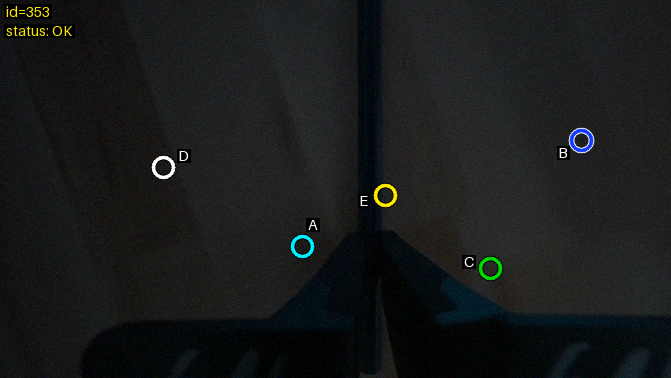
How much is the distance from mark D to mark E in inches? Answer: ~3 inches.
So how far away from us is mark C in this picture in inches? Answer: ~4 inches.
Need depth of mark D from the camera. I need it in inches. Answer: ~4 inches.
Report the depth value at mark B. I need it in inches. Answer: ~4 inches.
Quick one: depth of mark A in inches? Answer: ~4 inches.
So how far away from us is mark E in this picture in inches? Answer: ~4 inches.
